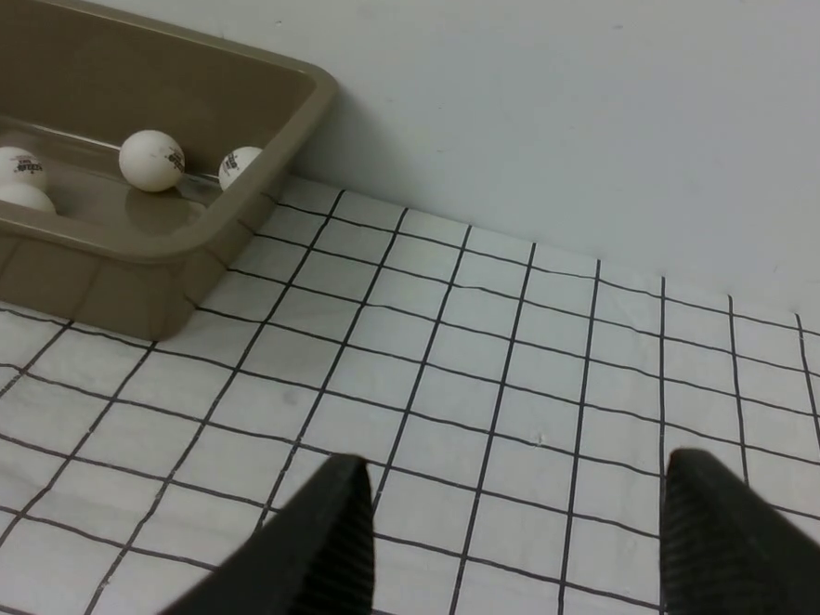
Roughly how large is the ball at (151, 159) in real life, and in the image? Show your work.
Physical span ≈ 3.9 cm
Opposite edges: (151, 130), (151, 191)
Span in the image = 191 − 130 = 61 px
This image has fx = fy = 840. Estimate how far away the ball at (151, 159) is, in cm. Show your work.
Depth = focal length × physical span / span in the image = 840 × 3.9 / 61 = 53.7 cm
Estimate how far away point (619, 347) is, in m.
0.533
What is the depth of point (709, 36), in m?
0.494
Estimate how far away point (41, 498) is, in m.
0.377
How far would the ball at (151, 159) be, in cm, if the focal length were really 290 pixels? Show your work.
Depth = focal length × physical span / span in the image = 290 × 3.9 / 61 = 18.5 cm
